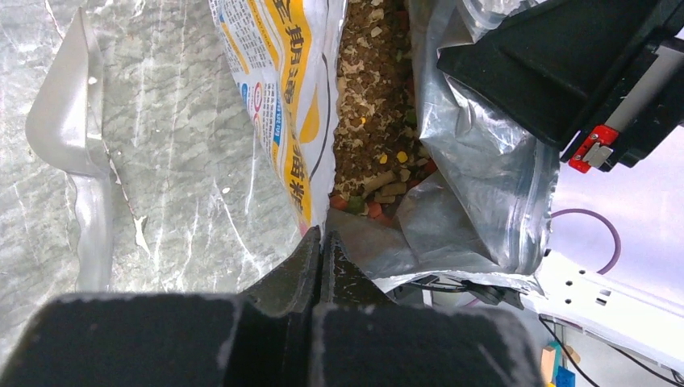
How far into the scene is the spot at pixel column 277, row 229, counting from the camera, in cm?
The depth is 38.4 cm.
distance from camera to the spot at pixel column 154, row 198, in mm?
317 mm.
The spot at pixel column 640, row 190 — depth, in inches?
It's 20.6 in away.
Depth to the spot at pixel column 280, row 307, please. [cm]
Approximately 7.2 cm.
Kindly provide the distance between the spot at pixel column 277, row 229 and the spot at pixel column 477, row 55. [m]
0.275 m or so.
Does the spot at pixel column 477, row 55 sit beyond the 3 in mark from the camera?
yep
